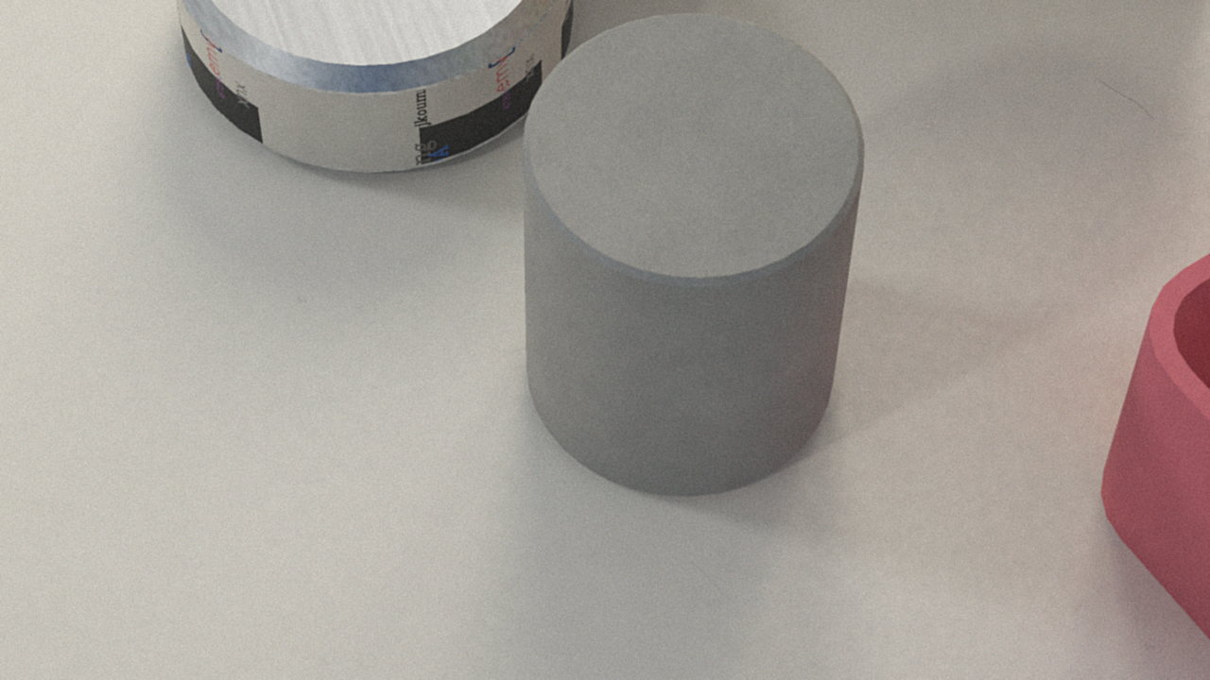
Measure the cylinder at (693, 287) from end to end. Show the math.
True size ≈ 9.6 cm
Edges: (693, 13), (693, 495)
Apparent size = 495 − 13 = 482 px
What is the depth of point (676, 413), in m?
0.565
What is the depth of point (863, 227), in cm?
62.9
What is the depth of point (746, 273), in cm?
53.0
